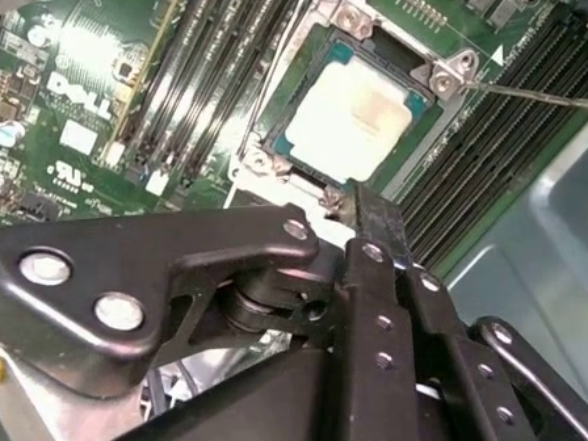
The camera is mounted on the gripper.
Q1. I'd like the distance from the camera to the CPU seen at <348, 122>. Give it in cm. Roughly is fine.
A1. ~22 cm

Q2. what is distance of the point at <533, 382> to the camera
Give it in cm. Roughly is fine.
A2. ~10 cm

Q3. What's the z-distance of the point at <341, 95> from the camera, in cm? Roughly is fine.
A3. ~21 cm

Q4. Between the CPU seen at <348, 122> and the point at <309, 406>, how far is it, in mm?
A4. ~161 mm

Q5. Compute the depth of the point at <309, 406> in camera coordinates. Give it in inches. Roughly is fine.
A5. ~3 in

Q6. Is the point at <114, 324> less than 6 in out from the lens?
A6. yes

